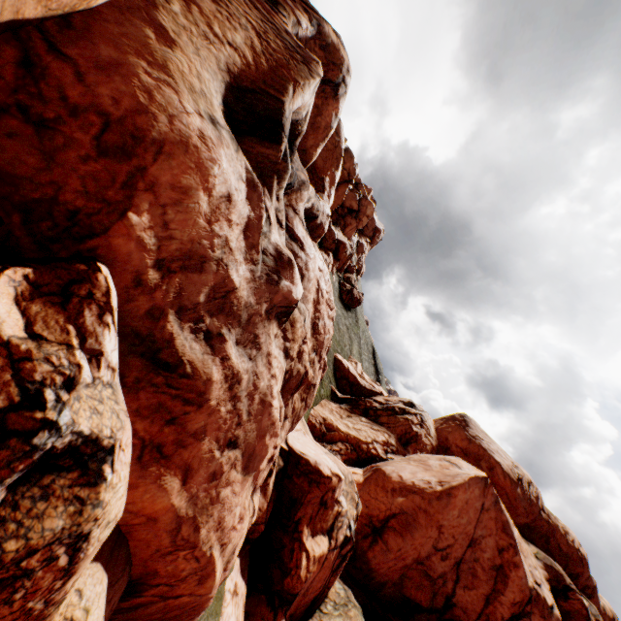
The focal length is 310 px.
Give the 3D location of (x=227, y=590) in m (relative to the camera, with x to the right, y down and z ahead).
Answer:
(-2.31, 7.81, 8.66)

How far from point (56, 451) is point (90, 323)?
890 mm

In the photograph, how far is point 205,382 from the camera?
3629 millimetres

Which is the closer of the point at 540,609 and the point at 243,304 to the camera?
the point at 243,304

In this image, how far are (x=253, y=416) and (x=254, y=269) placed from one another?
2.27 meters

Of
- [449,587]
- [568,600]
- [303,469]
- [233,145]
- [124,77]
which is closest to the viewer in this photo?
[124,77]

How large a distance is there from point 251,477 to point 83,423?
3.74m

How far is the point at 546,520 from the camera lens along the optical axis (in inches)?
1347

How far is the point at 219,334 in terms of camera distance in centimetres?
380

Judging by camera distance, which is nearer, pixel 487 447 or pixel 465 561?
pixel 465 561

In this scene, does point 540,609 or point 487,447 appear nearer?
point 540,609

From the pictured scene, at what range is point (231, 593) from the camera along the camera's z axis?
29.1 feet

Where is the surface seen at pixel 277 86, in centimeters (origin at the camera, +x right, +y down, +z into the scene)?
(-41, -279, 387)

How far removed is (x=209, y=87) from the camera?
3.01m

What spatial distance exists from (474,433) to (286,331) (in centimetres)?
4045

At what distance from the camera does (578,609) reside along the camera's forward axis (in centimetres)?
2752

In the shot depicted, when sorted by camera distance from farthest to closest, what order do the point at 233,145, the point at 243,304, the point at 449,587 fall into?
1. the point at 449,587
2. the point at 243,304
3. the point at 233,145

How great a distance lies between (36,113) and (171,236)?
117 centimetres

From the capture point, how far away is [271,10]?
4.58 m

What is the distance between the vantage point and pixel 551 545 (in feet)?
109

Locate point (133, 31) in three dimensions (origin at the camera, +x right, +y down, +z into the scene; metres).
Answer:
(-1.39, -2.19, 2.44)

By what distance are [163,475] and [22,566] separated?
1.74m

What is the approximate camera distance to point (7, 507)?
6.29 ft
